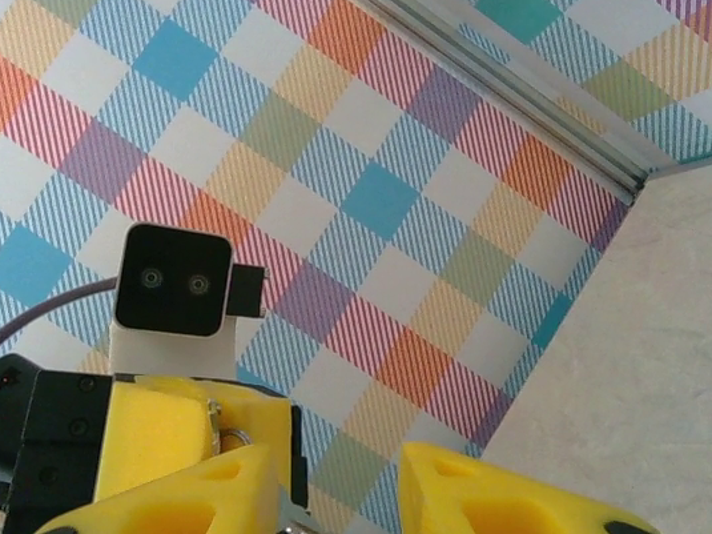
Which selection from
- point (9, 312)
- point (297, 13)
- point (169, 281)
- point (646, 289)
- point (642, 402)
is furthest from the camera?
point (297, 13)

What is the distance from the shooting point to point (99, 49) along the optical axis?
0.700m

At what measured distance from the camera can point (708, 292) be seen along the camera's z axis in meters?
0.527

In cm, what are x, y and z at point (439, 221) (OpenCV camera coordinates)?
(12.2, -6.6, 77.7)

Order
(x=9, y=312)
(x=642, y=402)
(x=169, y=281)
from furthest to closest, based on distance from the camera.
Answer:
1. (x=9, y=312)
2. (x=642, y=402)
3. (x=169, y=281)

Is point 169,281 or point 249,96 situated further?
point 249,96

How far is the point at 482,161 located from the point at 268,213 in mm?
328

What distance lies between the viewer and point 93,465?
6.72 inches

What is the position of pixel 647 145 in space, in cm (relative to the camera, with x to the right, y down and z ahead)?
(40.6, -16.9, 74.8)

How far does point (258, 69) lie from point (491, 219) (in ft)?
1.321

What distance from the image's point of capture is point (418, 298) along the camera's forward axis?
0.768 m

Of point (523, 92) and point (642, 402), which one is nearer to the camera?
point (642, 402)

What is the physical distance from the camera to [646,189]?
742 millimetres

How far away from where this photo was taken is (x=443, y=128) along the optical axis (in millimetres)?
782

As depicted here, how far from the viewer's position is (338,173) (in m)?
0.753

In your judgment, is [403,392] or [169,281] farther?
[403,392]

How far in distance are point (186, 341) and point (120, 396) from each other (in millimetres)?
79

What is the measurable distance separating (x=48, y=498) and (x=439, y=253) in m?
0.659

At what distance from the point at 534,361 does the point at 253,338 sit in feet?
1.378

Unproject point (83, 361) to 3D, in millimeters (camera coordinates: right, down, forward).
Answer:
(-370, 128, 685)

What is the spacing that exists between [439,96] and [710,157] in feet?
1.178

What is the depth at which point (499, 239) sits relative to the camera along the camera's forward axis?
0.793 metres

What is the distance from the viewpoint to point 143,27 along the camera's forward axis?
712 millimetres
